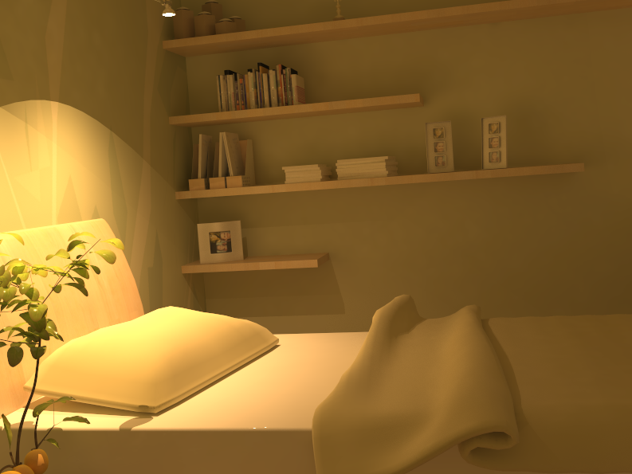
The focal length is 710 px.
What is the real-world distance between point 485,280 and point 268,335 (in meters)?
1.60

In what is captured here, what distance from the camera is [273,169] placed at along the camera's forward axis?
13.0ft

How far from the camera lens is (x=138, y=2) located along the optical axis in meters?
3.47

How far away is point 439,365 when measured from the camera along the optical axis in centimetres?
206

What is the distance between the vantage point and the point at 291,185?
3.65 metres

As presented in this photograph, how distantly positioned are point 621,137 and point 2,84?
9.39 ft

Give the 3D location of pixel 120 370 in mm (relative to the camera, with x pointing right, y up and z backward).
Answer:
(-559, -381, -2051)

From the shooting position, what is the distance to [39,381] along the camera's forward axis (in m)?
2.10

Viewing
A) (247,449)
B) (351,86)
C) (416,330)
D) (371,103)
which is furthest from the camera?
(351,86)

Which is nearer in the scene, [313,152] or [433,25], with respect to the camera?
[433,25]

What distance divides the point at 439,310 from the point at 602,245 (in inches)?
35.8

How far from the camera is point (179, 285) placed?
379cm

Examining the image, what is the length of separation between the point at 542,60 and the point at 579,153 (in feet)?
1.70

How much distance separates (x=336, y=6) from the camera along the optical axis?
3657mm

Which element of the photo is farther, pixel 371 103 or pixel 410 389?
pixel 371 103

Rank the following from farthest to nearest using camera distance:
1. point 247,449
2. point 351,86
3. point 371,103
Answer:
point 351,86, point 371,103, point 247,449

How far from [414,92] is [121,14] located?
5.04ft

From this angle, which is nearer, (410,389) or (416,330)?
(410,389)

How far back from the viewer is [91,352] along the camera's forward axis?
2.13 meters

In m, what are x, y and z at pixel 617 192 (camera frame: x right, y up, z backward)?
(1.55, 0.23, -3.59)

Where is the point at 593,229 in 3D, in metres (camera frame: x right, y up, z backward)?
(1.44, 0.04, -3.63)

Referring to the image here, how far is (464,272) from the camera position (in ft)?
12.5

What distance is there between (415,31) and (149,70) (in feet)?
4.61
